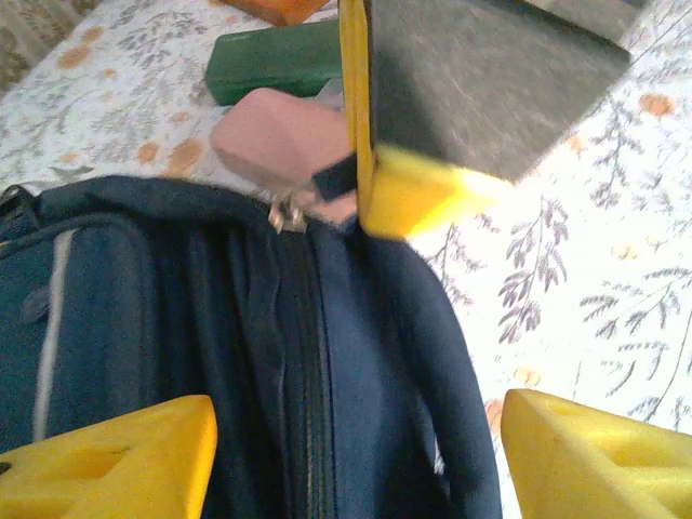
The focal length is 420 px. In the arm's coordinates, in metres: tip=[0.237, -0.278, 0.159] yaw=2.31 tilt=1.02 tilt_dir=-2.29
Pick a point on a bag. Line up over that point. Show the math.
Bag: pixel (152, 291)
Where the gripper would land: (408, 474)
Offset right in the picture ≈ -0.077 m
Offset up in the picture ≈ 0.050 m
Picture right, in the arm's axes = (cos(yaw), sin(yaw)) = (cos(2.31), sin(2.31)) = (-0.674, 0.739)
Picture up, in the arm's axes = (-sin(yaw), cos(yaw)) = (-0.739, -0.674)
Move = offset right × picture right + offset up × picture up = -0.077 × (-0.674, 0.739) + 0.050 × (-0.739, -0.674) = (0.015, -0.091) m
Goal = tip + move = (0.237, -0.278) + (0.015, -0.091) = (0.252, -0.369) m
Length of the move = √(0.015² + (-0.091)²) = 0.092 m
Lined up before the move (within 0.02 m)? 0.092 ≥ 0.02, so no
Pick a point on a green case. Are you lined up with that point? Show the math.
Green case: pixel (292, 60)
Where the gripper would land: (408, 474)
Offset right in the picture ≈ -0.070 m
Offset up in the picture ≈ 0.311 m
Picture right, in the arm's axes = (cos(yaw), sin(yaw)) = (cos(2.31), sin(2.31)) = (-0.674, 0.739)
Picture up, in the arm's axes = (-sin(yaw), cos(yaw)) = (-0.739, -0.674)
Move = offset right × picture right + offset up × picture up = -0.070 × (-0.674, 0.739) + 0.311 × (-0.739, -0.674) = (-0.183, -0.261) m
Goal = tip + move = (0.237, -0.278) + (-0.183, -0.261) = (0.054, -0.539) m
Length of the move = √((-0.183)² + (-0.261)²) = 0.319 m
Lined up (within 0.02 m)? 0.319 ≥ 0.02, so no
